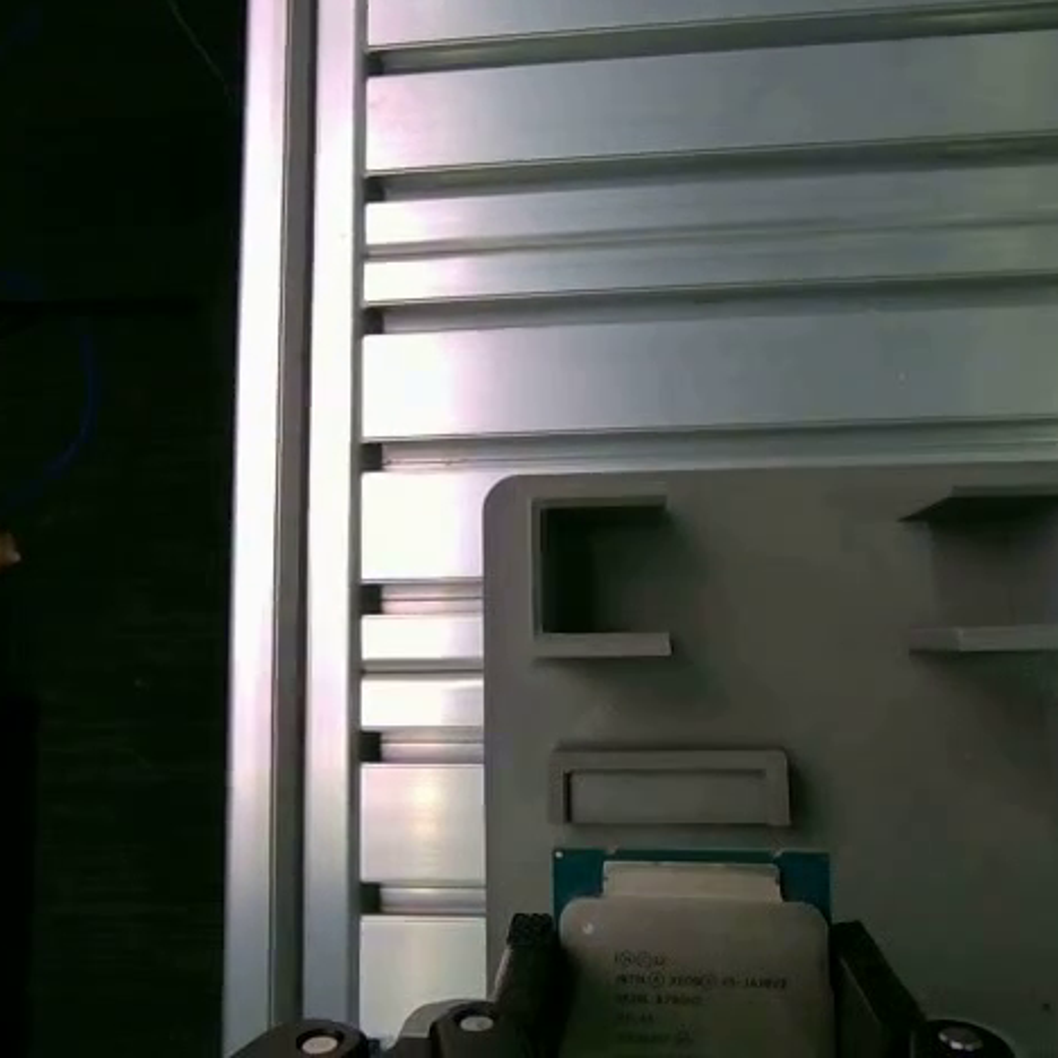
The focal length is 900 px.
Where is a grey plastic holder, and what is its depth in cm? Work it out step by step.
Position in the image: (597, 785)
Edges: (550, 788), (787, 788)
Apparent size = 787 - 550 = 237 px
Physical size ≈ 5.6 cm
Distance = focal length · physical size / apparent size = 900 · 5.6 / 237 = 21.3 cm
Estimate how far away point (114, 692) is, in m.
1.096
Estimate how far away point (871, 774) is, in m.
0.221
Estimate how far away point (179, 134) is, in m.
1.182
